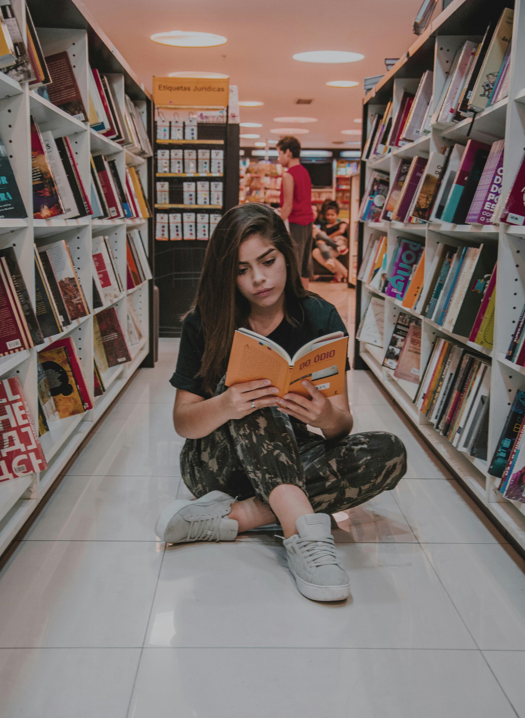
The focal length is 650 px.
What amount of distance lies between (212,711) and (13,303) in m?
1.07

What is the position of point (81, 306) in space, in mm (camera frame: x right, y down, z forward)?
(-648, -189, 2322)

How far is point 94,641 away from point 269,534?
0.64 m

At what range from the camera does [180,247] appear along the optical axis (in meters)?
5.19

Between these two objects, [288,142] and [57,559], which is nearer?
[57,559]

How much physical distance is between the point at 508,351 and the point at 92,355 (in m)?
1.51

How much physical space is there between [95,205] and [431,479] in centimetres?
165

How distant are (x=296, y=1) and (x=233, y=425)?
14.5ft

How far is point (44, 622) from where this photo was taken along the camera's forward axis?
55.4 inches

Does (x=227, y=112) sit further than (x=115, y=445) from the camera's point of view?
Yes

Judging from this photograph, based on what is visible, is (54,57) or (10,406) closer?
(10,406)

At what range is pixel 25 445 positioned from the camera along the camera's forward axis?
1.69 m

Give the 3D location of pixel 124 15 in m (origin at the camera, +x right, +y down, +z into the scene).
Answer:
(-1.14, -2.85, 5.36)

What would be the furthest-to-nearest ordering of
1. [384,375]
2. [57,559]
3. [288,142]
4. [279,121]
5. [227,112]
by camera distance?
1. [279,121]
2. [288,142]
3. [227,112]
4. [384,375]
5. [57,559]

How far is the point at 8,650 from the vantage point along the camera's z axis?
131 centimetres

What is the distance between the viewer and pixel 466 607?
4.90ft

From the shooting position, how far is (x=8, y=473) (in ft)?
5.48

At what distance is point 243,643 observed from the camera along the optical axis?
1.34m

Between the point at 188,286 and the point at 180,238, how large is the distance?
39 cm

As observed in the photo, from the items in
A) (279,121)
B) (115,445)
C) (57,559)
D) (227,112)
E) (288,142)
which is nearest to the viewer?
(57,559)

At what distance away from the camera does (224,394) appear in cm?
158

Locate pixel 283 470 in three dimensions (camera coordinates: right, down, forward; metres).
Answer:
(0.05, 0.28, 1.61)

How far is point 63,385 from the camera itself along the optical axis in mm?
2256
